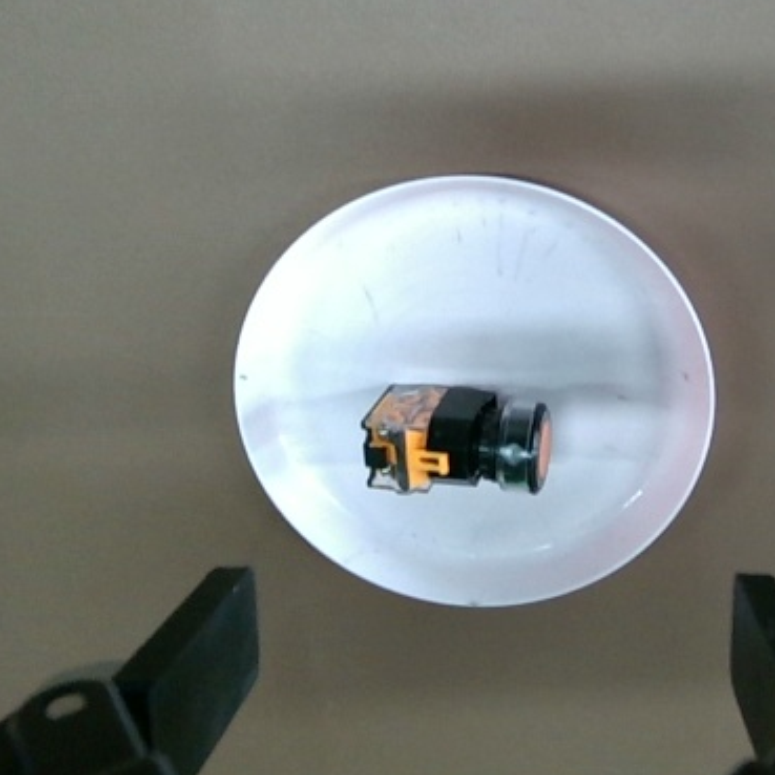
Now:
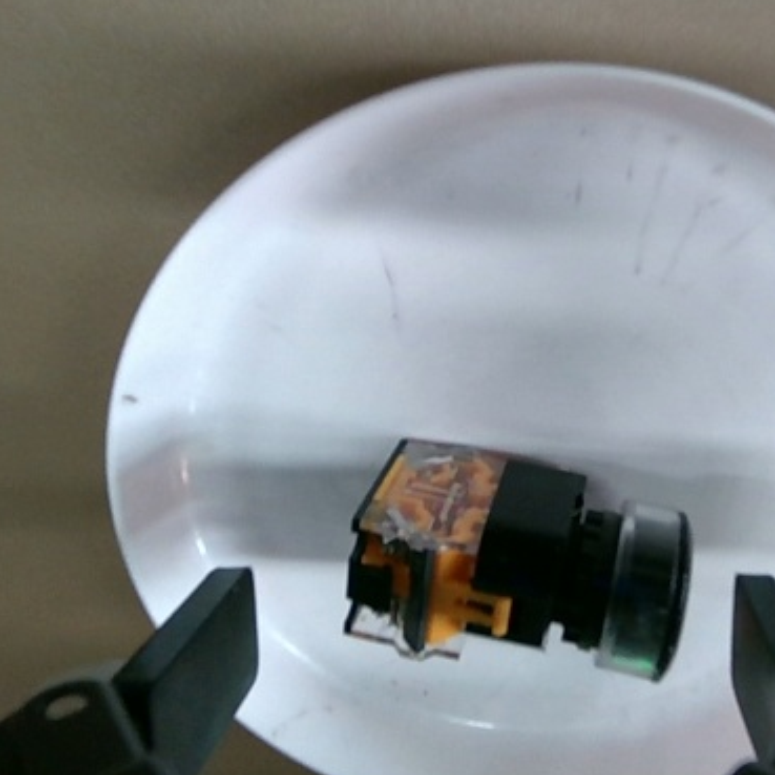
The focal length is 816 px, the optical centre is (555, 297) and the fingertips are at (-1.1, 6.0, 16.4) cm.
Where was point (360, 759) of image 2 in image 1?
[396, 576]
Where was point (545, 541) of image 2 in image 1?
[461, 422]
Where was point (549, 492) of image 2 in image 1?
[468, 400]
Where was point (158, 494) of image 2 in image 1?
[265, 431]
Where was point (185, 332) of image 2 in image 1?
[266, 342]
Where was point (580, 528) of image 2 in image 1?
[481, 415]
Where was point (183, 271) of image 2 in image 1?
[259, 312]
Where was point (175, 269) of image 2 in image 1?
[256, 309]
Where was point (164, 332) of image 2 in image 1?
[255, 344]
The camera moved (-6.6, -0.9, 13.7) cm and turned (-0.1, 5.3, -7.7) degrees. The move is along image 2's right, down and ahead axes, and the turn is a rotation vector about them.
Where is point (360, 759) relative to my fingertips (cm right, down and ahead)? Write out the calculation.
In image 1: (396, 576)
Lens distortion: small
Corrected for the turn = (396, 576) rotated by (0.1, -5.3, 7.7) degrees = (279, 552)
Parallax in y = 552 - 759 = -207 px
Pixels from centre = 552 - 297 = 255 px
Depth = (focal length × move down - pixels from centre × move ahead) / parallax = (816 × (-0.9) - 255 × 13.7) / (-207) = (-734.4 - 3493.5) / (-207) = -4227.9 / (-207) = 20.4 cm
Right of the camera ≈ -5.0 cm
Down from the camera ≈ 11.7 cm
From the fingertips = (right, down, depth) - fingertips = (-5.0, 11.7, 20.4) - (-1.1, 6.0, 16.4) = (-3.9, 5.7, 4.0) cm
Would the fingertips close on that exact spot? no
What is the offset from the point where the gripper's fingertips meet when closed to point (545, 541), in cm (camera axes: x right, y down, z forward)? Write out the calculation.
In image 1: (461, 422)
Lens distortion: small
Corrected for the turn = (461, 422) rotated by (0.1, -5.3, 7.7) degrees = (368, 403)
Parallax in x = 368 - 545 = -177 px
Pixels from centre = 368 - 555 = -187 px
Depth = (focal length × move right - pixels from centre × move ahead) / parallax = (816 × (-6.6) - (-187) × 13.7) / (-177) = (-5385.6 - (-2561.9)) / (-177) = -2823.7 / (-177) = 16.0 cm
Right of the camera = (x - centre x) × depth / focal length = (545 - 555) × 16.0 / 816 = -0.2 cm
Down from the camera = (y - centre y) × depth / focal length = (541 - 297) × 16.0 / 816 = 4.8 cm
From the fingertips = (right, down, depth) - fingertips = (-0.2, 4.8, 16.0) - (-1.1, 6.0, 16.4) = (0.9, -1.2, -0.4) cm
Would the fingertips close on that exact spot? maybe
